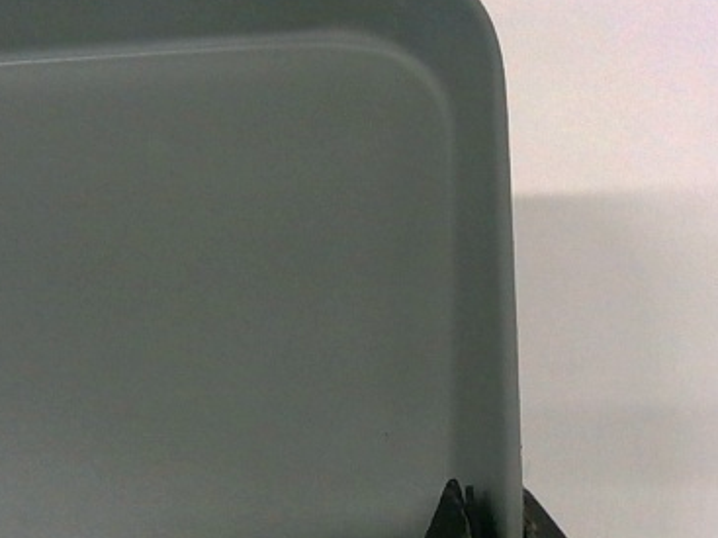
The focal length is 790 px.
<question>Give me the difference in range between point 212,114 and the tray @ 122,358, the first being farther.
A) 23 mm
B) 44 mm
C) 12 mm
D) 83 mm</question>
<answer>A</answer>
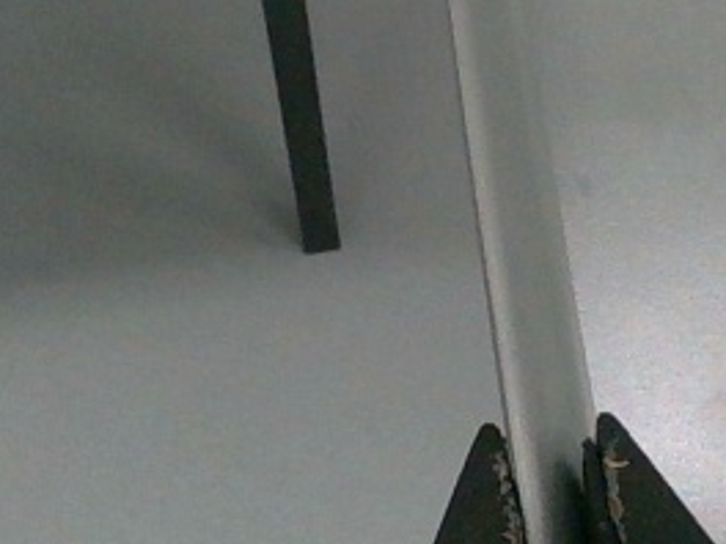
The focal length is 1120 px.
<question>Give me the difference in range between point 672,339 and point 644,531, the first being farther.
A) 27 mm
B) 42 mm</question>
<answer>A</answer>
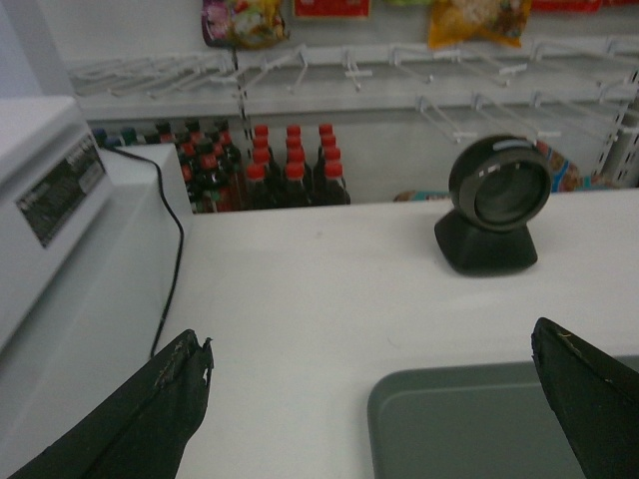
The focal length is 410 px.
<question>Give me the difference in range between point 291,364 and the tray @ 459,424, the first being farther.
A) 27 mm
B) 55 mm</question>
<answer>B</answer>
